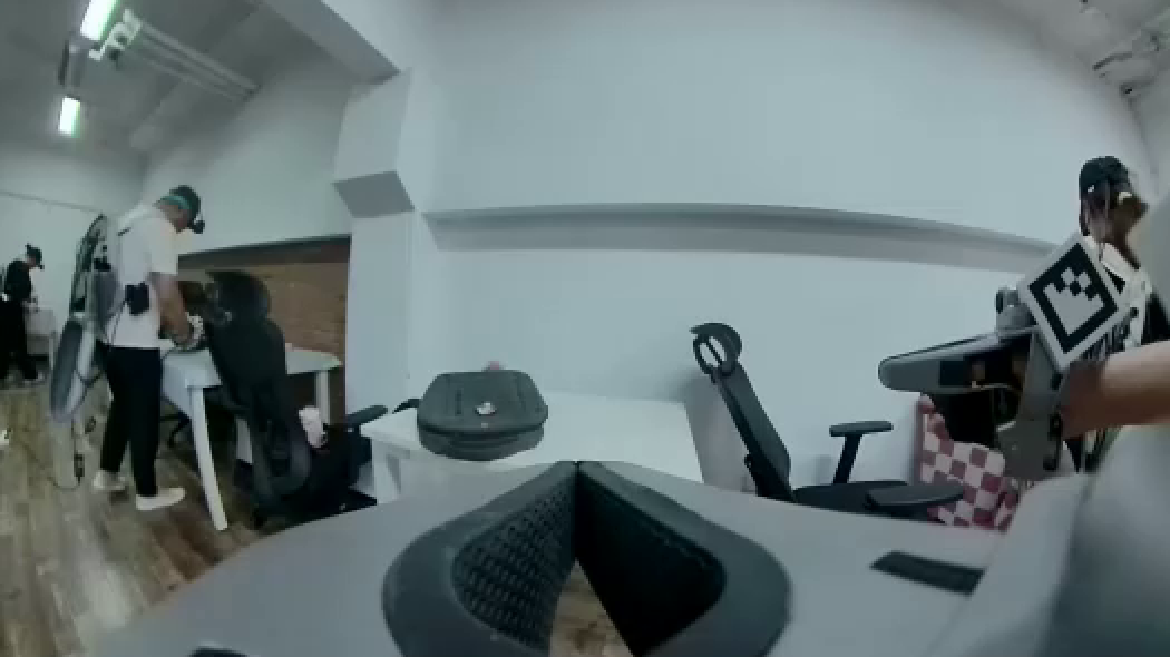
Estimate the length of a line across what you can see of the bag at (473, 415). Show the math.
True size ≈ 30.6 cm
Endpoints: (417, 415), (547, 415)
Size in pixels = 547 - 417 = 130 px
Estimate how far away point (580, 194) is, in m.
1.250
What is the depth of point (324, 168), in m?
1.597
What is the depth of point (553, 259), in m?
1.422
